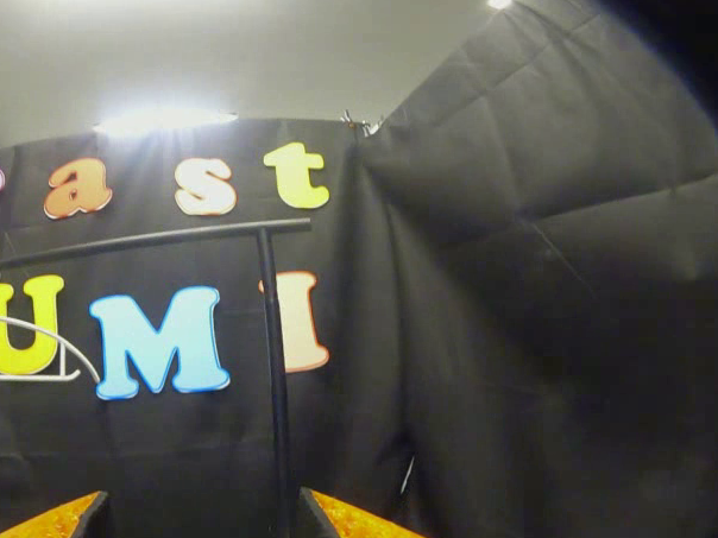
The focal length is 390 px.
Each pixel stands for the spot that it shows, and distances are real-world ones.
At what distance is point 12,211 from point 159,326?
0.649 meters

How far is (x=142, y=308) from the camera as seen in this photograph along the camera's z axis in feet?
2.844

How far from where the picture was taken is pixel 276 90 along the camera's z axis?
233.6cm

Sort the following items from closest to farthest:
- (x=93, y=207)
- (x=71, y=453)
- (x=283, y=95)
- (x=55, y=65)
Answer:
(x=71, y=453) → (x=93, y=207) → (x=55, y=65) → (x=283, y=95)

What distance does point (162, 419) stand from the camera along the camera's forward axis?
80.8 cm

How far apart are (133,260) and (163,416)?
1.635 feet

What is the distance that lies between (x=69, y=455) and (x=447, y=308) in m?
1.115

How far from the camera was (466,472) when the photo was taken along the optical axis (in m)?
0.797

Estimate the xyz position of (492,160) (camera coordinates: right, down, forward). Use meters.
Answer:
(0.330, -0.283, 0.808)

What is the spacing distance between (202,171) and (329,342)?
0.710 m

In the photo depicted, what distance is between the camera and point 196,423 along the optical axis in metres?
0.850

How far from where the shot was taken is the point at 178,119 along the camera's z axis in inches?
44.94

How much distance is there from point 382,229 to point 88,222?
2.958 ft

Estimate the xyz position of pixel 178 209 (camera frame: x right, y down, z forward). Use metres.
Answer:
(-0.506, -0.213, 1.010)

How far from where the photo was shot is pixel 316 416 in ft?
3.298

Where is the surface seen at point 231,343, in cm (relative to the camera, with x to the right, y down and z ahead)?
(-33.7, 22.6, 94.7)

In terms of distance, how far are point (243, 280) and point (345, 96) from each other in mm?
2168

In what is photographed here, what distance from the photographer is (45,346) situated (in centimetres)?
71.4

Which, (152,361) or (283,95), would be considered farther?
(283,95)

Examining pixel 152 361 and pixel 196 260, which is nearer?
pixel 152 361

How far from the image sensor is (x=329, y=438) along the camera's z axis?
3.315 feet

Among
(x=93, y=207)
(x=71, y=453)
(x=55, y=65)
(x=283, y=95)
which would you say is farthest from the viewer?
(x=283, y=95)

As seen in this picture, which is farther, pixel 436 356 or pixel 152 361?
pixel 436 356
